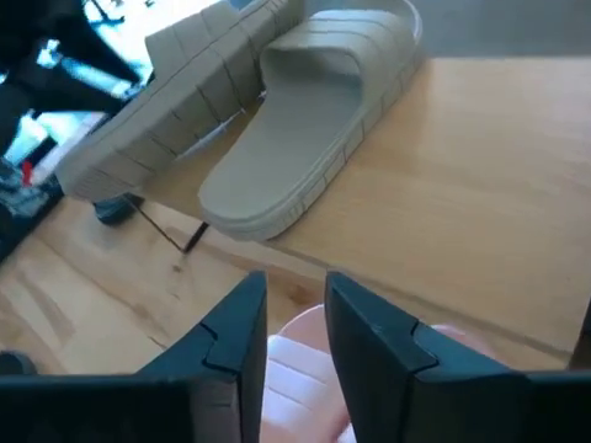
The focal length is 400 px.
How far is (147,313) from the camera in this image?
0.476m

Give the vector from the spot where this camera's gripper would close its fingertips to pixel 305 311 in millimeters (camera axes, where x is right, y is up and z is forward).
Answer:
(6, -65, 265)

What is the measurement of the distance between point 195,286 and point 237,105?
0.234 meters

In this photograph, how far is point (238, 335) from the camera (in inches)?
2.70

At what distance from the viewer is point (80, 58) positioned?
0.323 m

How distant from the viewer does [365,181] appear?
0.280 metres

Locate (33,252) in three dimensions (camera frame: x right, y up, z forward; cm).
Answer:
(-44.0, -5.3, 64.1)

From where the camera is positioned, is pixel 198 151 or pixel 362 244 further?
pixel 198 151

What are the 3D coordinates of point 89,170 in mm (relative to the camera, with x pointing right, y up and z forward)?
(-161, 40, 302)

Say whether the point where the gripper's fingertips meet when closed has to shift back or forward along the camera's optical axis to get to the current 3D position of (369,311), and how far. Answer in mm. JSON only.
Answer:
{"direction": "back", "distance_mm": 28}

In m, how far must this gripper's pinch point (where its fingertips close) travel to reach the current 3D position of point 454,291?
0.134

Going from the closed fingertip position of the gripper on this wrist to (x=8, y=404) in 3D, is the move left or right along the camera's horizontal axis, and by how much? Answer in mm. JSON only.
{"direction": "left", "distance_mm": 27}

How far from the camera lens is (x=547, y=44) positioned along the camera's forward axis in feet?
5.676

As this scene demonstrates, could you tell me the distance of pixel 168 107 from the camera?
29.7cm

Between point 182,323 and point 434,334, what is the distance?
1.367ft

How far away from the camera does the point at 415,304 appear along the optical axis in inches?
8.64

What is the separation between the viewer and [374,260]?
0.797 ft

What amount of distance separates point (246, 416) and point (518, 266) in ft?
0.625

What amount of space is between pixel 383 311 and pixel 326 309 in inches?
0.99

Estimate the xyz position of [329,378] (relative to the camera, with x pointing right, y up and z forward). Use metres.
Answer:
(0.025, -0.117, 0.302)

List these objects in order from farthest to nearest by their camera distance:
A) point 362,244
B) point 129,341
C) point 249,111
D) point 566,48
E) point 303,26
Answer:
point 566,48 > point 129,341 > point 249,111 > point 303,26 > point 362,244

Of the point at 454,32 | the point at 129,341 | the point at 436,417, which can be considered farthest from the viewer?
the point at 454,32

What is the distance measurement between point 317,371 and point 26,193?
66.6 centimetres

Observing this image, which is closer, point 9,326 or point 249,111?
point 249,111

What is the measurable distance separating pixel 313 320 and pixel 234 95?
0.208 meters

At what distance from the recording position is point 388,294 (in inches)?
8.99

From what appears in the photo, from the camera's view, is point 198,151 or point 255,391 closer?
point 255,391
